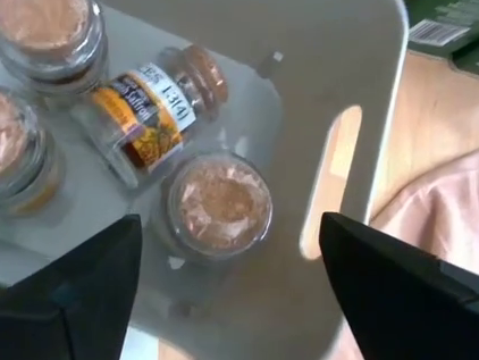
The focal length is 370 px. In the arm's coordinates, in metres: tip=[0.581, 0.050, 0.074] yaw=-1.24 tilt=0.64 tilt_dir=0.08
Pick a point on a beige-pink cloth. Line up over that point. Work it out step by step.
Beige-pink cloth: pixel (473, 212)
Going straight down, the gripper lands at: (224, 235)
Gap right in the picture ~ 0.158 m
Gap up in the picture ~ 0.019 m
Picture right, in the arm's axes = (cos(yaw), sin(yaw)) = (cos(-1.24), sin(-1.24)) = (0.325, -0.946)
Picture up, in the arm's axes = (-sin(yaw), cos(yaw)) = (0.946, 0.325)
Move = gap right * picture right + gap up * picture up = 0.158 * (0.325, -0.946) + 0.019 * (0.946, 0.325) = (0.069, -0.143) m
Target = tip + move = (0.581, 0.050) + (0.069, -0.143) = (0.650, -0.093) m
Length of the move = sqrt(0.069**2 + (-0.143)**2) = 0.159 m
Lined up already (within 0.02 m)? 0.159 >= 0.02, so no
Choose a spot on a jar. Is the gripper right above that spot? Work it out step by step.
Jar: pixel (143, 114)
Going straight down, the gripper lands at: (224, 235)
Gap right in the picture ~ -0.025 m
Gap up in the picture ~ 0.047 m
Picture right, in the arm's axes = (cos(yaw), sin(yaw)) = (cos(-1.24), sin(-1.24)) = (0.325, -0.946)
Picture up, in the arm's axes = (-sin(yaw), cos(yaw)) = (0.946, 0.325)
Move = gap right * picture right + gap up * picture up = -0.025 * (0.325, -0.946) + 0.047 * (0.946, 0.325) = (0.036, 0.039) m
Target = tip + move = (0.581, 0.050) + (0.036, 0.039) = (0.617, 0.089) m
Length of the move = sqrt(0.036**2 + 0.039**2) = 0.053 m
Lined up (within 0.02 m)? 0.053 >= 0.02, so no
